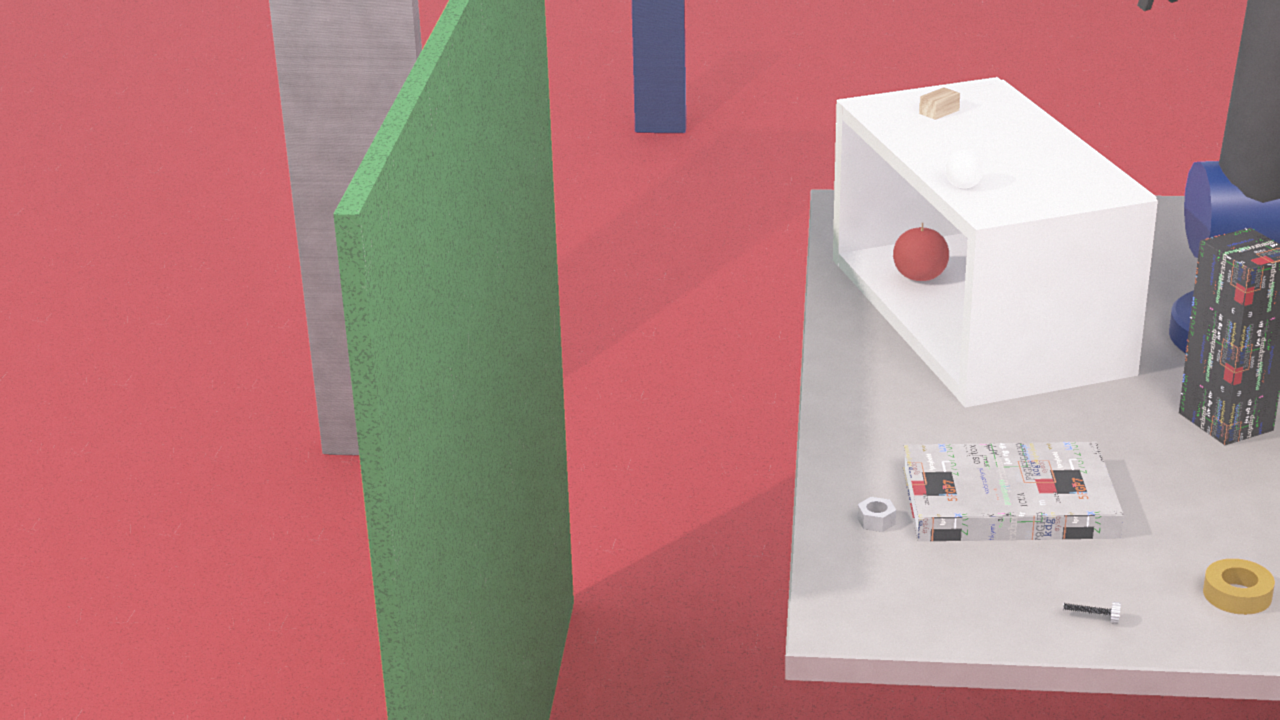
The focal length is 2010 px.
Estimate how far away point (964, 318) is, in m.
2.07
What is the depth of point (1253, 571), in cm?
180.7
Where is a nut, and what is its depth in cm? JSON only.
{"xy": [876, 514], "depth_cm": 190.6}
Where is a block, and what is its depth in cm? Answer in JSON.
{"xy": [939, 103], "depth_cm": 225.5}
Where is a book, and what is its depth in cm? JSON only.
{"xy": [1011, 492], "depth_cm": 191.6}
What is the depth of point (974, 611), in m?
1.80
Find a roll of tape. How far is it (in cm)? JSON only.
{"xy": [1237, 596], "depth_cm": 177.5}
